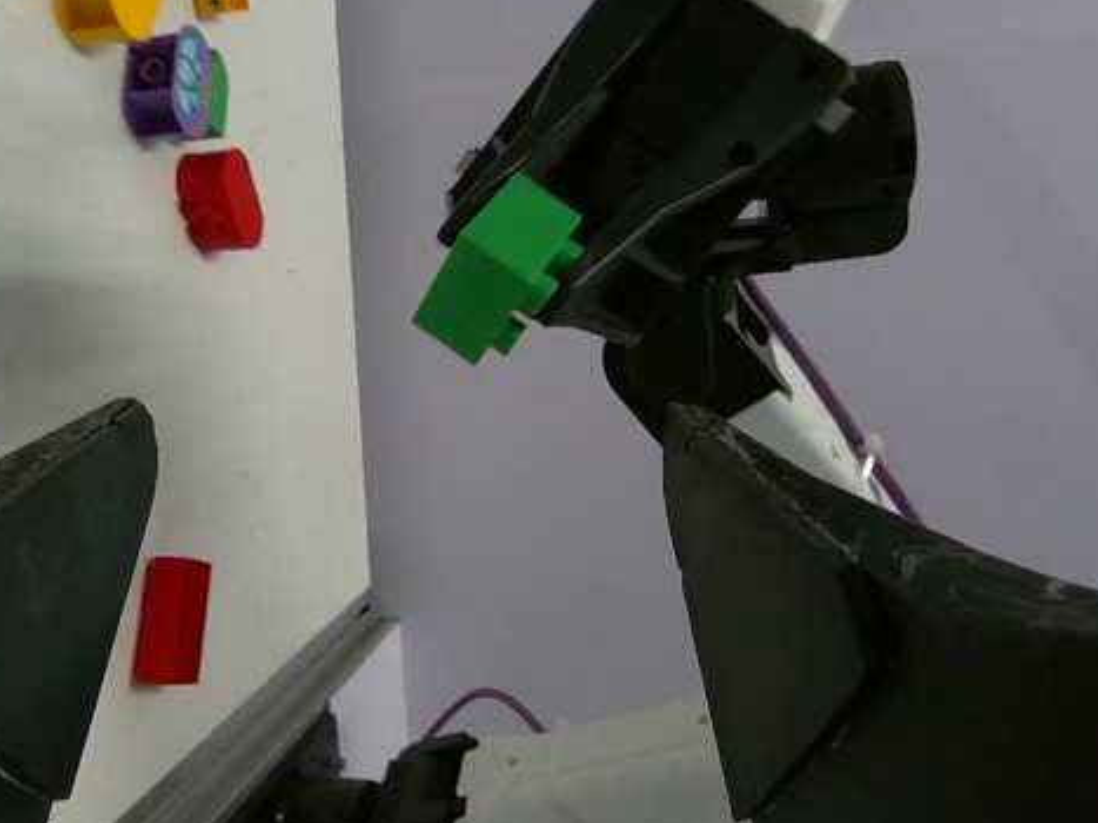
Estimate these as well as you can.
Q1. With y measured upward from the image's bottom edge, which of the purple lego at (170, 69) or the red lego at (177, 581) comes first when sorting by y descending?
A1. The purple lego.

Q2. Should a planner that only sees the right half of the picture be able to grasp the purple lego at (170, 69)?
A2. No.

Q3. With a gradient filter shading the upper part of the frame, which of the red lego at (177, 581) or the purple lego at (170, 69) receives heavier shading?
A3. The purple lego.

